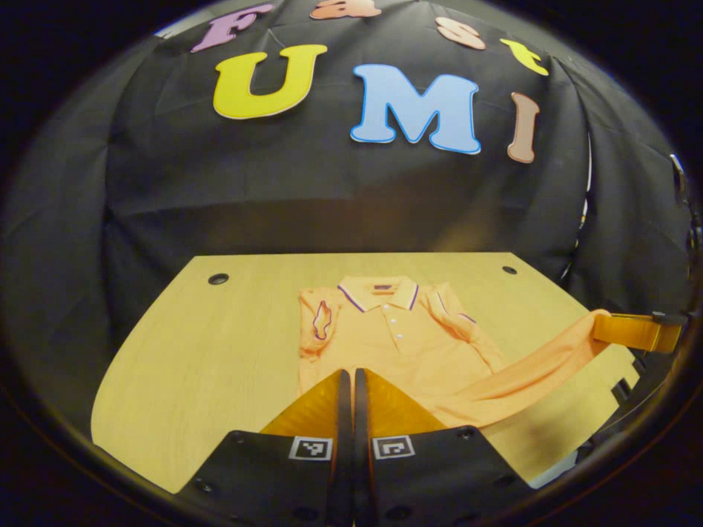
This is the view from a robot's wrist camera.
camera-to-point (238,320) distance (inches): 16.4
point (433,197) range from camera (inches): 26.2
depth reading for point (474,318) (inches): 17.6
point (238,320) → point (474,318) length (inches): 19.1
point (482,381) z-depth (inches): 10.8
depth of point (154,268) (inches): 26.8
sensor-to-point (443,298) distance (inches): 18.3
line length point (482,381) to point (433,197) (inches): 22.9
